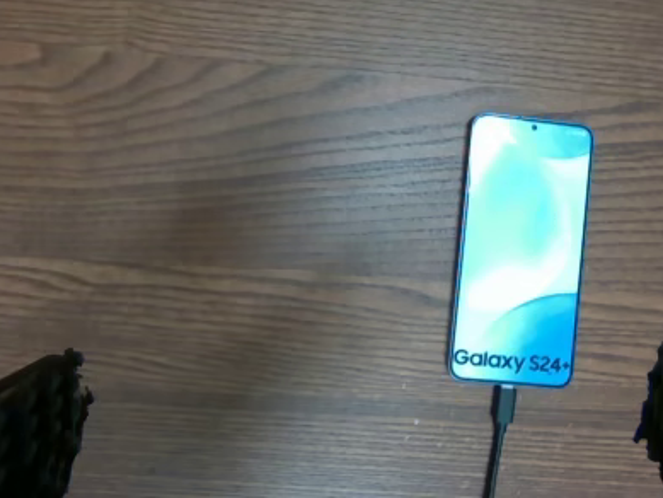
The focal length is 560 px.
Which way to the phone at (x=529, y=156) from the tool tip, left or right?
right
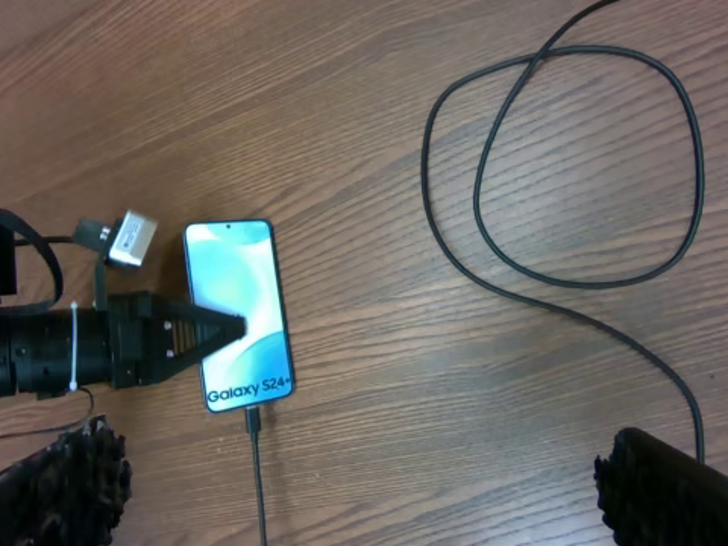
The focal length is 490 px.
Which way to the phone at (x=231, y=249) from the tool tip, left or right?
left
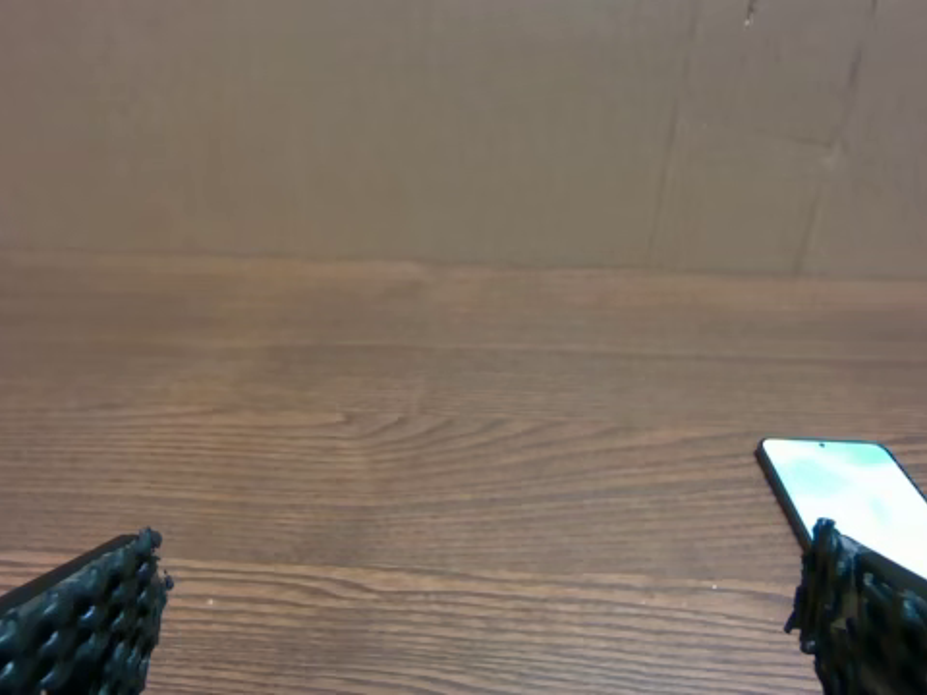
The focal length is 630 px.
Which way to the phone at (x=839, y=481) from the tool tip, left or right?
right
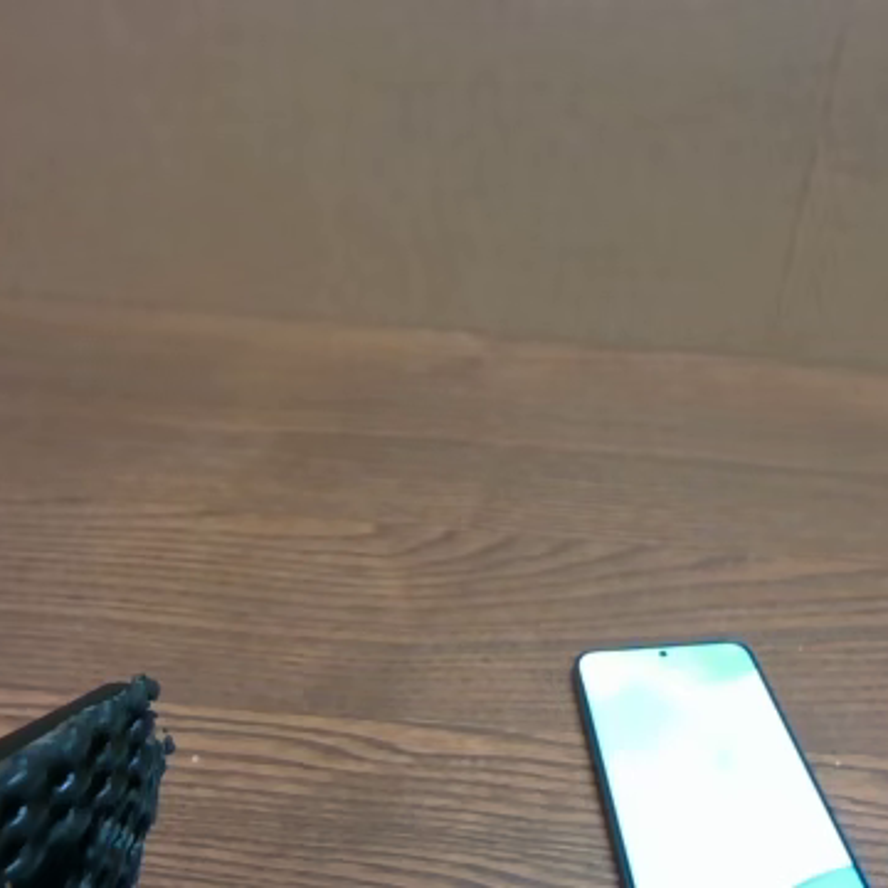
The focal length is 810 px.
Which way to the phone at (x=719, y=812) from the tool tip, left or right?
right
